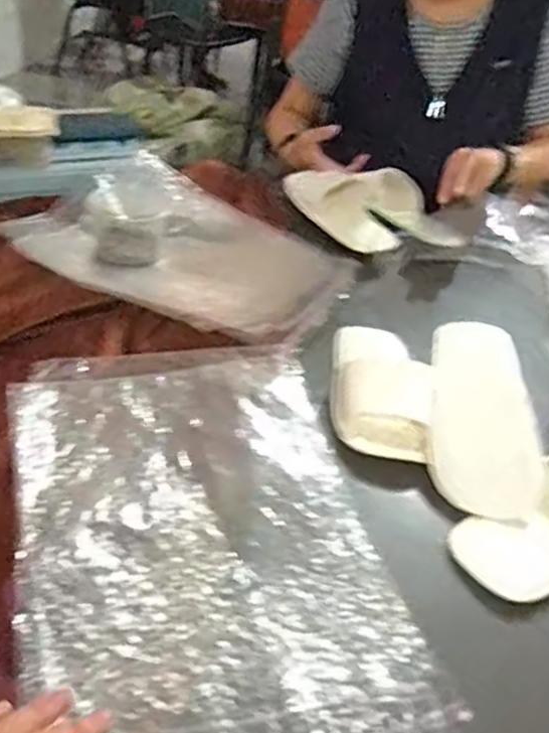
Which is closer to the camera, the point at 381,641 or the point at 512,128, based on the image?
the point at 381,641

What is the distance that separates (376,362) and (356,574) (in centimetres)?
24.3

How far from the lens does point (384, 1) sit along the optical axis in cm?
111.1

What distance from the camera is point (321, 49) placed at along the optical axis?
47.62 inches

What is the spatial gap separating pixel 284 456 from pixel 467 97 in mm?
775

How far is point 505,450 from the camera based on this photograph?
27.79 inches

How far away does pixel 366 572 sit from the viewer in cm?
62.1

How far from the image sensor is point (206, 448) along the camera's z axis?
68.1 centimetres

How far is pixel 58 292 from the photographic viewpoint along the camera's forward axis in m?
0.839

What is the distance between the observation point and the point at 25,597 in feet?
1.737

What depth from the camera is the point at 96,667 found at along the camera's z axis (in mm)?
516

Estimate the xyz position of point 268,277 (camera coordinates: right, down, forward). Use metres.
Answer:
(-0.008, -0.115, 0.914)

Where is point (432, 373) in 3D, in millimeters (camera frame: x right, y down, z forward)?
(167, 5, 775)

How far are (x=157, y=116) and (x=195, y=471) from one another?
2.076 meters

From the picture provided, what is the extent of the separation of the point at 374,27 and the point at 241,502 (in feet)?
2.826

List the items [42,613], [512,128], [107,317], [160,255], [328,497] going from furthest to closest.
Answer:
[512,128]
[160,255]
[107,317]
[328,497]
[42,613]

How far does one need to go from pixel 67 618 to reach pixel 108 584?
39 mm

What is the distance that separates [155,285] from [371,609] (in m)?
0.474

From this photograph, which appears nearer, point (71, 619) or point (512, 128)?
point (71, 619)

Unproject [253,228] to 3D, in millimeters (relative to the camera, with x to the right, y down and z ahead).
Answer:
(-30, -201, 1021)

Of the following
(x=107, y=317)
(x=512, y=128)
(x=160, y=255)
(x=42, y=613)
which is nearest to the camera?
(x=42, y=613)

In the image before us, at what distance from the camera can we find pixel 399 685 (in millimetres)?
556

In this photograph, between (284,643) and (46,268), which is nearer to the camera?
(284,643)
